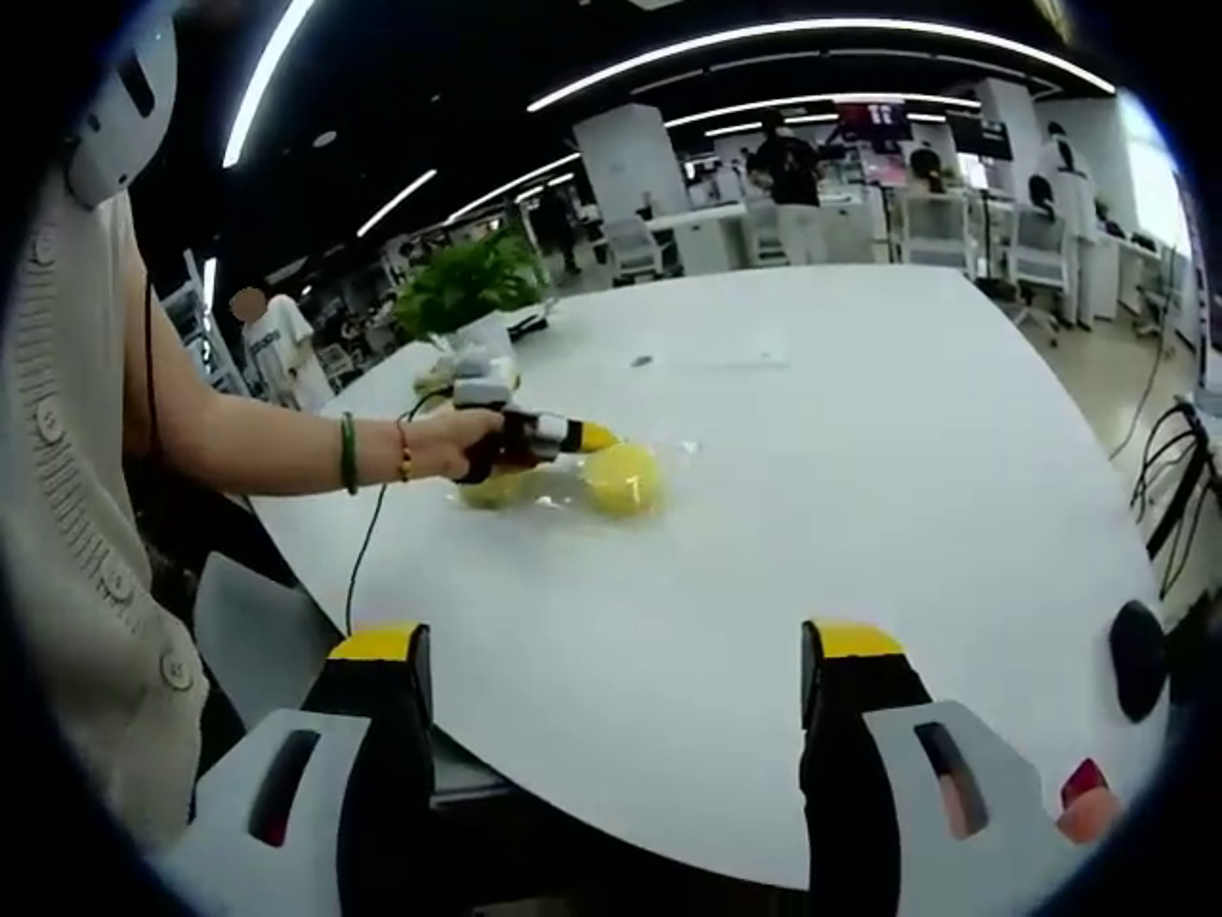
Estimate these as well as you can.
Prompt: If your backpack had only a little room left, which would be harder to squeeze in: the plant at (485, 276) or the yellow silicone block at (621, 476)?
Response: the plant

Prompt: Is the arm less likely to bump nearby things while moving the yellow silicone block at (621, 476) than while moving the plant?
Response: yes

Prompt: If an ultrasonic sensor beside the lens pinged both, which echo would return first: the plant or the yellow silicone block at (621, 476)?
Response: the yellow silicone block

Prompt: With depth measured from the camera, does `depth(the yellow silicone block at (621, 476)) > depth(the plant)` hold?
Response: no

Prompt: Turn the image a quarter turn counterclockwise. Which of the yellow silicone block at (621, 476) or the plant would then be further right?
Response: the yellow silicone block

